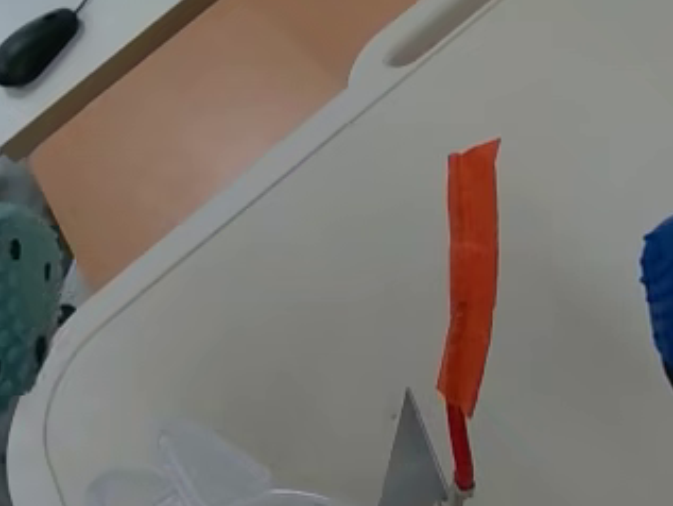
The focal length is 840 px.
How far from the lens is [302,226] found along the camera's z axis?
330 mm

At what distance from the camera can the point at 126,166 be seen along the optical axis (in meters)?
0.743

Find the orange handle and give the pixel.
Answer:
[470,281]

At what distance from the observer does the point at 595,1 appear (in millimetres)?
321

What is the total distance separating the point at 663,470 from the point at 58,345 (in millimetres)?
240

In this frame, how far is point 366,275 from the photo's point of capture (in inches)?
12.06

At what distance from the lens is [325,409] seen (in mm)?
287

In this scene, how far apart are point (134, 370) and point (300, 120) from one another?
1.256 ft

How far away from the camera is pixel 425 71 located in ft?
1.120

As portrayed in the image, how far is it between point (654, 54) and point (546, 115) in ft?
0.152

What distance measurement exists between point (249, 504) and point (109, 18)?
27.09 inches

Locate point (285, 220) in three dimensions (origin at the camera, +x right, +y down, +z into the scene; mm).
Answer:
(-20, -13, 335)

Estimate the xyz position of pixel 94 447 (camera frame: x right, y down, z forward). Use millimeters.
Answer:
(-89, 72, 321)

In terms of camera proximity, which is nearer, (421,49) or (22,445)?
(22,445)

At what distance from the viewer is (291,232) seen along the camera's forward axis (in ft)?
1.084

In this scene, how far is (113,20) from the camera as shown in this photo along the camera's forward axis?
85.3cm

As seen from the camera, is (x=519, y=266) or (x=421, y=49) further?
(x=421, y=49)

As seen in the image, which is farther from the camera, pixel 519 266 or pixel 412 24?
pixel 412 24
